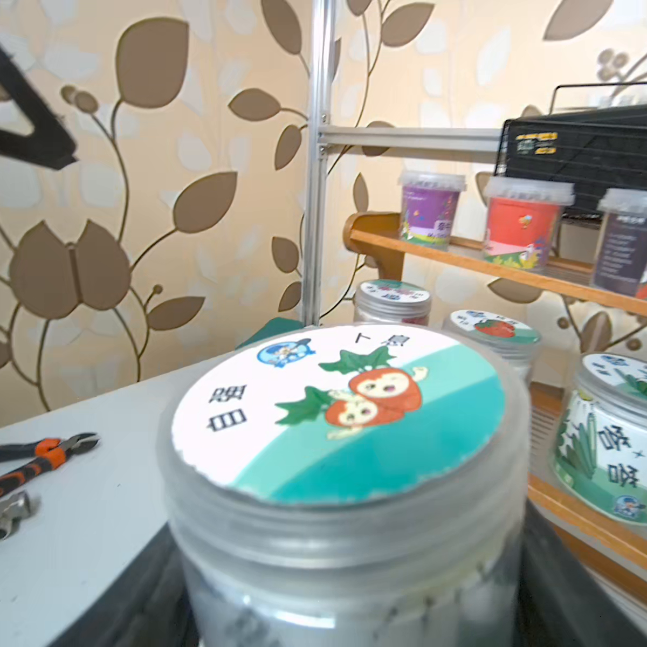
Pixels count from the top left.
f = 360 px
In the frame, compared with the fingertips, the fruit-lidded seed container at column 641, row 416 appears higher.
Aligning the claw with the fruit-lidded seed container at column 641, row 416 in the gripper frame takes 185 mm right and 67 mm down.
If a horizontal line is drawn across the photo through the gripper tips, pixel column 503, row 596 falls below it.
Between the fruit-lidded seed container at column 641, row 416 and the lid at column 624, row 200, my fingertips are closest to the fruit-lidded seed container.
